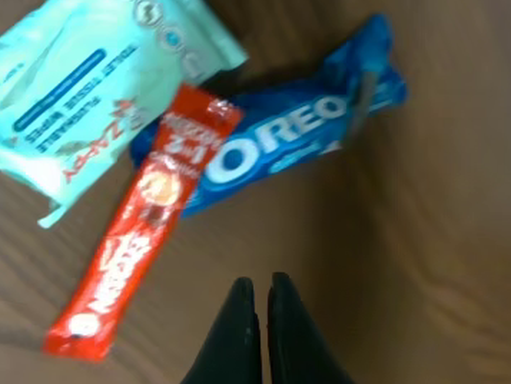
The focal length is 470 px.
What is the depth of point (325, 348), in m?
0.06
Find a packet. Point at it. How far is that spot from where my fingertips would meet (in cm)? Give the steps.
Where the fingertips would meet: at (249, 314), depth ~ 9.5 cm
Packet: at (43, 109), depth ~ 19.0 cm
Forward = object depth - fingertip depth = 19.0 - 9.5 = 9.5 cm
Right of the fingertips ~ -8.5 cm
Down from the fingertips ~ -4.9 cm
Distance = sqrt(forward**2 + right**2 + down**2) = sqrt(9.5**2 + (-8.5)**2 + (-4.9)**2) = 13.7 cm
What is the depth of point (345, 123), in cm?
26.2
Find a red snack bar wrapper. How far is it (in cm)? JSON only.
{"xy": [202, 118], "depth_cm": 21.7}
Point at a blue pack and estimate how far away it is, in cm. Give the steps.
Position in the image: (291, 129)
Edges: (268, 89), (309, 160)
Size in pixels = sqrt((309 - 268)**2 + (160 - 89)**2) = 82 px
True size ~ 4.6 cm
Distance = focal length * true size / size in pixels = 470 * 4.6 / 82 = 26.4 cm
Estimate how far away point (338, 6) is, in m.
0.29
